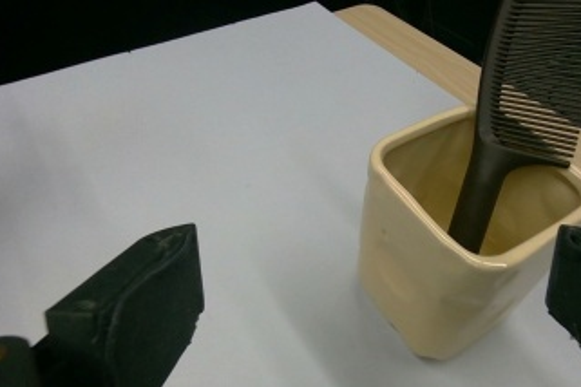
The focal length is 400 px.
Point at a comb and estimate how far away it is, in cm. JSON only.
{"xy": [551, 33], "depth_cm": 17.3}
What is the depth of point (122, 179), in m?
0.313
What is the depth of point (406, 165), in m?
0.206
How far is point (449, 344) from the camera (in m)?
0.203
